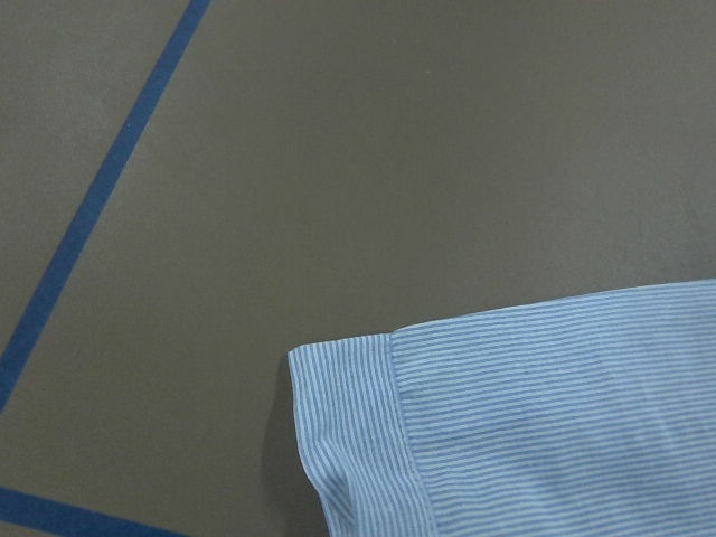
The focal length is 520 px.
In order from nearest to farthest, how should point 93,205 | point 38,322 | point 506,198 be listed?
point 38,322
point 93,205
point 506,198

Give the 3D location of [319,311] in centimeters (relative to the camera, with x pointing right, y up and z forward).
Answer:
(-1.7, -1.7, 22.2)

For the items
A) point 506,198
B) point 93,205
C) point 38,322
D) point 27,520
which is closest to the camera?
point 27,520

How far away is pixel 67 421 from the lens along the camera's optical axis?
19.4 centimetres

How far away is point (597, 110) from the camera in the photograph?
28.5 centimetres

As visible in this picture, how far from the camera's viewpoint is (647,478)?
0.208 m

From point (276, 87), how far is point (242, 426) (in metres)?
0.167

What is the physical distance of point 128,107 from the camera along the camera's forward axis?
9.90 inches

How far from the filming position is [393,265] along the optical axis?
23.4cm

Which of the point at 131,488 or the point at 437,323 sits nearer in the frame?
the point at 131,488

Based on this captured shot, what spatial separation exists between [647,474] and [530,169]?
148 mm

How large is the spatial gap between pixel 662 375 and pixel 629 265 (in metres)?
0.053

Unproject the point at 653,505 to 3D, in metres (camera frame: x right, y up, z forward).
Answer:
(0.117, -0.092, 0.205)

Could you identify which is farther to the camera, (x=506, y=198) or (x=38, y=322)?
(x=506, y=198)

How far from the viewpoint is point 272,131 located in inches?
10.06

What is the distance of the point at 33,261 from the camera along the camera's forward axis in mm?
217

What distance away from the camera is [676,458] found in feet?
0.698

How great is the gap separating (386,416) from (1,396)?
5.73 inches

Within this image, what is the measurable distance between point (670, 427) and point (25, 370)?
0.858 feet

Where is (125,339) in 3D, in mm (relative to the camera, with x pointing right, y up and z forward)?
(-93, -27, 208)

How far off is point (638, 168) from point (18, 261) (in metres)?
0.298

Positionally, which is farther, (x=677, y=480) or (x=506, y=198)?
(x=506, y=198)

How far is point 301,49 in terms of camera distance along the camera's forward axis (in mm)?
278
